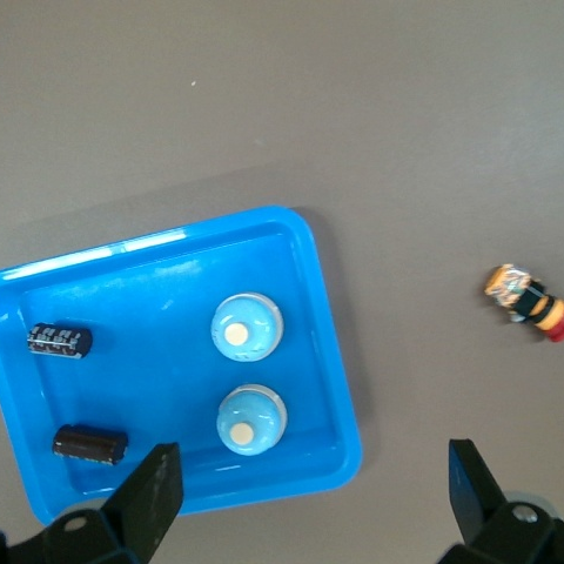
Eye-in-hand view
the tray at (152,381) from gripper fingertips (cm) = 33.6
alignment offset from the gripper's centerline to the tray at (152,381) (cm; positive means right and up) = [-17.6, -6.9]
